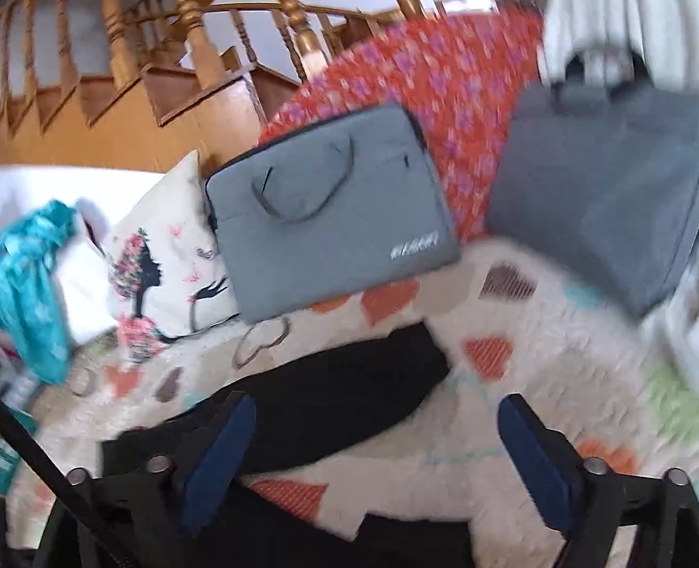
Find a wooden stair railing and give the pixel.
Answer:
(176, 25)

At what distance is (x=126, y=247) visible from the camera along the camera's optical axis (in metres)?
0.602

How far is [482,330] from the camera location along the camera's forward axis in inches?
13.17

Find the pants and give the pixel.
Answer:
[337,395]

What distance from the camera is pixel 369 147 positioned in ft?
1.581

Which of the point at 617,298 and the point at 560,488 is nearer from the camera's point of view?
the point at 560,488

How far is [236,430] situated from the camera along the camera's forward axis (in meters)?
0.092

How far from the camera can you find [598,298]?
293 mm

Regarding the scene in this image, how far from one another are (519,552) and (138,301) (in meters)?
0.708

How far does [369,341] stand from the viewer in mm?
373

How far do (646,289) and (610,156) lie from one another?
0.488 ft

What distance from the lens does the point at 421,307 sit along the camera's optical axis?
1.339ft

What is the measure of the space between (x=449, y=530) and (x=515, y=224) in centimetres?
41.0

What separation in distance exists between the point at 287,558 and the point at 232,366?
333mm

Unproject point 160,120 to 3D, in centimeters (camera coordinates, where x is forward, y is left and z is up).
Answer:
(64.2, 47.3, 40.6)

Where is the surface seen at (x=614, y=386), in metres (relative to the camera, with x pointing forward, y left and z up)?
(0.205, -0.227, -0.086)

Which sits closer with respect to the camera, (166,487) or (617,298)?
(166,487)

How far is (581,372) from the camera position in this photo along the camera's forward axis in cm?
23.6

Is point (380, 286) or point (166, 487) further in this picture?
point (380, 286)
